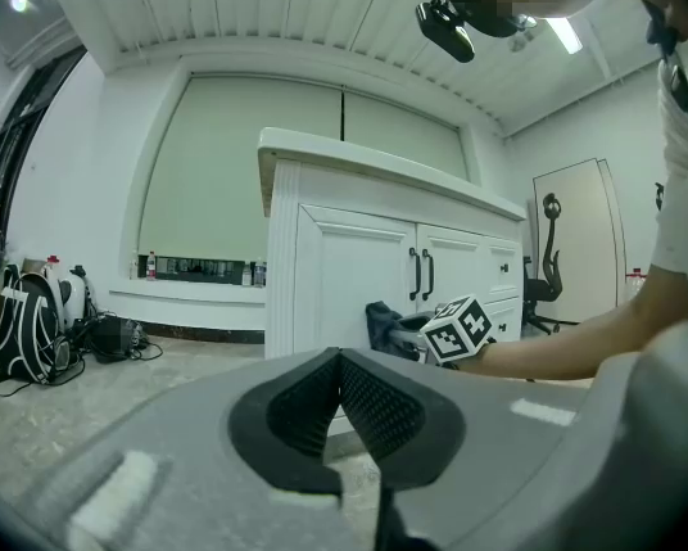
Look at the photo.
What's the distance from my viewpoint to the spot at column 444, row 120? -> Roughly 6.3 ft from the viewpoint.
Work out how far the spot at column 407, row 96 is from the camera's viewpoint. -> The depth is 5.4 ft.
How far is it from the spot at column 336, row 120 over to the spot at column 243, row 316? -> Approximately 6.3 ft.
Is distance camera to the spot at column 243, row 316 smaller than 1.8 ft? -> Nope.
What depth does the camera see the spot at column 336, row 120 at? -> It's roughly 5.0 ft from the lens.
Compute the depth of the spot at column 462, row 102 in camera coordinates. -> The spot at column 462, row 102 sits about 5.8 ft away.
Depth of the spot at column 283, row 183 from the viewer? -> Estimated at 1.0 ft.
